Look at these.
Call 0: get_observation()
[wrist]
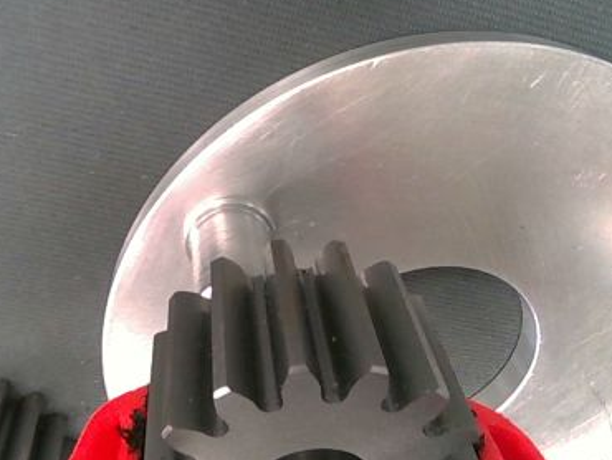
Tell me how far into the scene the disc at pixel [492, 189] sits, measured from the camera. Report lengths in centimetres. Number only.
12.0
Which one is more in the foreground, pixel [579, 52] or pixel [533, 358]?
pixel [579, 52]
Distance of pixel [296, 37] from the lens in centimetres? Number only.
11.1
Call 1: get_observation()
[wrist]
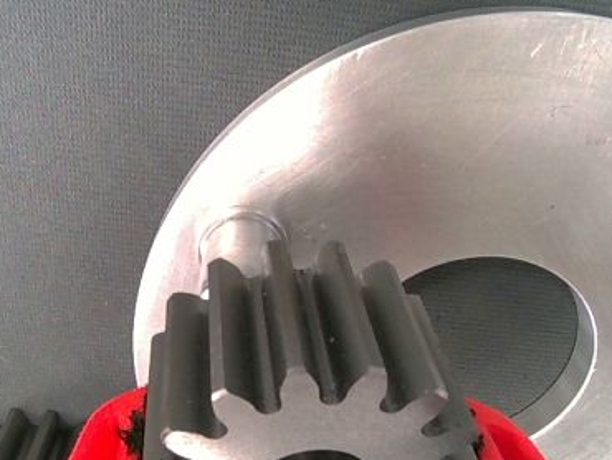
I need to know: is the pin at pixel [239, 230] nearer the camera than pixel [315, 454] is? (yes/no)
No
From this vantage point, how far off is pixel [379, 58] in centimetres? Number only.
10.4
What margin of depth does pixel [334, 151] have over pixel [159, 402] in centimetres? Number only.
3.6
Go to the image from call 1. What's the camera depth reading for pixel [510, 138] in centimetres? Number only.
11.1
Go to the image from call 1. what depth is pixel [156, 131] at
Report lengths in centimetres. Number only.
11.5
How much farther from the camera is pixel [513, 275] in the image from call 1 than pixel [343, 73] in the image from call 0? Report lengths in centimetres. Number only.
2.5
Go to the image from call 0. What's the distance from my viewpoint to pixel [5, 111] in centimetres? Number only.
10.7
